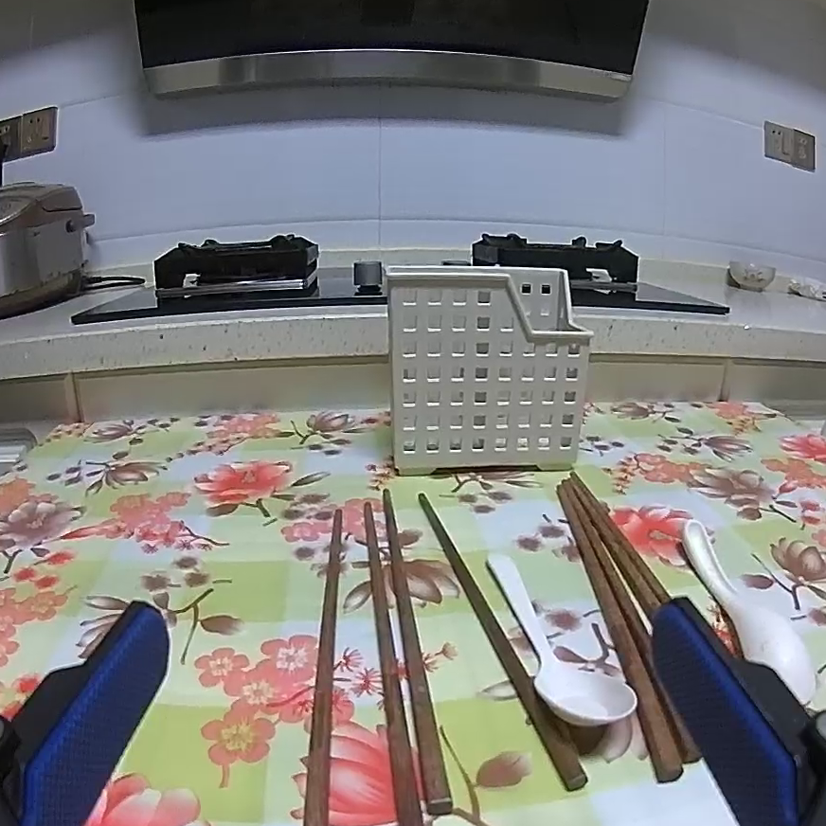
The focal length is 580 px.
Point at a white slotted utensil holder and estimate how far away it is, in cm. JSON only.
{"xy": [485, 379], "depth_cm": 41.2}
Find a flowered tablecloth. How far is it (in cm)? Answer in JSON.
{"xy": [130, 578], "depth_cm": 29.8}
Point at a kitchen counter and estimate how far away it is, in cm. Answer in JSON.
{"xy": [224, 336], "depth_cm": 53.0}
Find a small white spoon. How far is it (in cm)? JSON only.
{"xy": [583, 697], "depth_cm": 20.6}
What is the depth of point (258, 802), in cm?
17.2
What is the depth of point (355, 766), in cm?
19.1
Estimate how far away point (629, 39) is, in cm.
83.7
